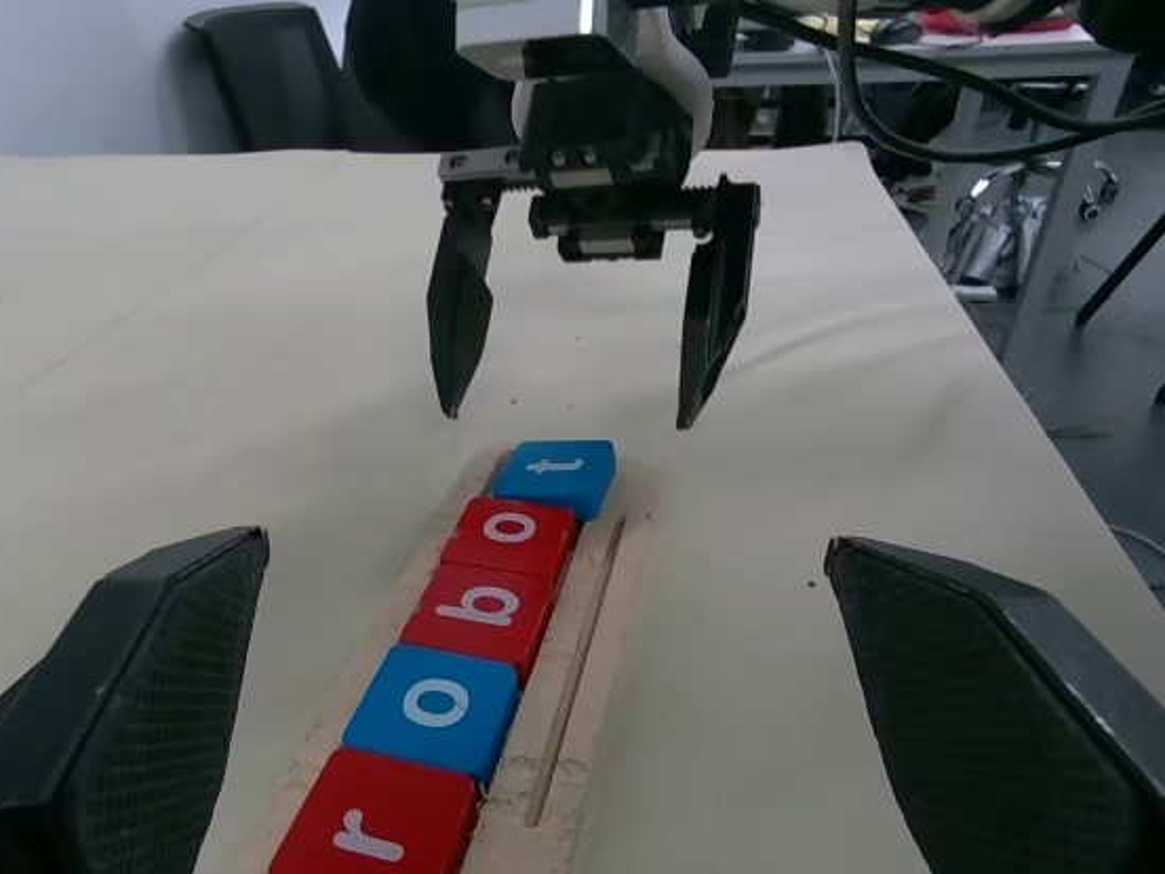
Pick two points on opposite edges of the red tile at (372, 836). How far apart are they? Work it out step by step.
Actual size ~ 3.0 cm
Edges: (298, 814), (459, 863)
Size in the image = sqrt((459 - 298)**2 + (863 - 814)**2) = 168 px
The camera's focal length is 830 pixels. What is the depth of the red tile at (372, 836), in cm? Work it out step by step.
Depth = focal length * actual size / size in the image = 830 * 3.0 / 168 = 14.8 cm
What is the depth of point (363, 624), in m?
0.21
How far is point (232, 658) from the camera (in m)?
0.09
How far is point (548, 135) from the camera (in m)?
0.23
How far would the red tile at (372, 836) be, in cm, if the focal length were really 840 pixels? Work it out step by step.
Depth = focal length * actual size / size in the image = 840 * 3.0 / 168 = 15.0 cm
